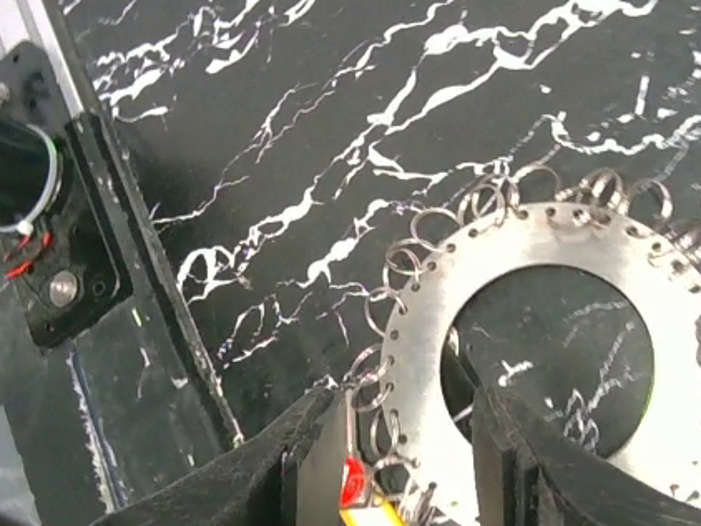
### Judging by depth only, is the surface at 133,405 nearer to the viewer than the surface at 464,241?
No

### Estimate the camera's range to the surface at 304,360. (in inches) Reply in plain English.
Close to 12 inches.

### distance camera the surface at 49,168
(in inches) Reply in plain English.
Roughly 15 inches from the viewpoint.

### Is it the case that the surface at 273,103 is closer to the camera than the surface at 509,4?
No

### I need to know if the surface at 215,385 is closer than 5 inches to the camera.
No

